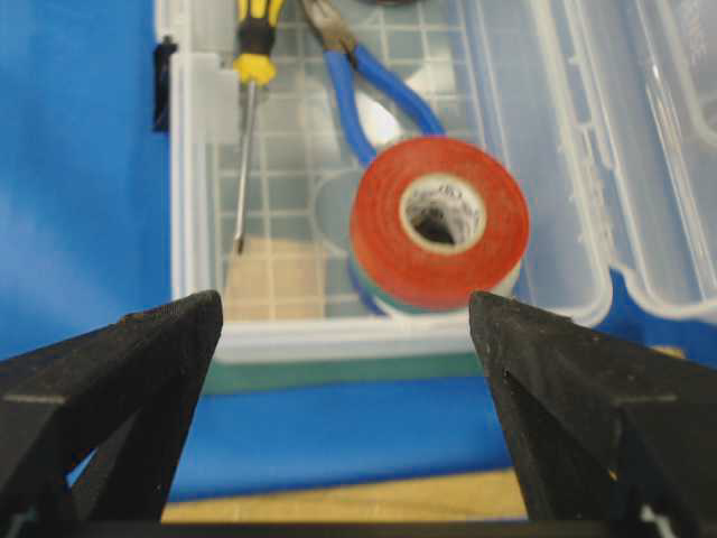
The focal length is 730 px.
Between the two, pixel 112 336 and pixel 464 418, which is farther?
pixel 464 418

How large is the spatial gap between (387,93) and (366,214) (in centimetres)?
14.1

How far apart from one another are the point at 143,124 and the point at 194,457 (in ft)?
0.603

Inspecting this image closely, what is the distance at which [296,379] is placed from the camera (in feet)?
1.186

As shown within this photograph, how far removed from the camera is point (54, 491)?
0.086 metres

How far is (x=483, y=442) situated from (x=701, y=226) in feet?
0.534

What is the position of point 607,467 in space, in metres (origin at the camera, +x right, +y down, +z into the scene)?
(0.031, 0.023, 0.090)

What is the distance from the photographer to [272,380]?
1.182 ft

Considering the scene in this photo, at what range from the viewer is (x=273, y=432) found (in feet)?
1.152

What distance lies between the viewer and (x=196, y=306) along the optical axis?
13.7 centimetres

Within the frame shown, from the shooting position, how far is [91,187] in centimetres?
38.5

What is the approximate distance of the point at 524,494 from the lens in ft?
0.405

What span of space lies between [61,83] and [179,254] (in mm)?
179

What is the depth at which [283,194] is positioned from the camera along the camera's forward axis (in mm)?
398

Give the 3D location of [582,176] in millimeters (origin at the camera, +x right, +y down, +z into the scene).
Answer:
(106, -48, 340)

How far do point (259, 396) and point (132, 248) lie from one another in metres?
0.102

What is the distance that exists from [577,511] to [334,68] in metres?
0.345

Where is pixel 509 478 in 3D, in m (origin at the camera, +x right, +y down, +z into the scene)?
(0.074, 0.095, 0.347)

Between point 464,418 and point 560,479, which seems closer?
point 560,479

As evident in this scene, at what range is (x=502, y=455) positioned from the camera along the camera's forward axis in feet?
1.175

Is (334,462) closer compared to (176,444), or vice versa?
(176,444)
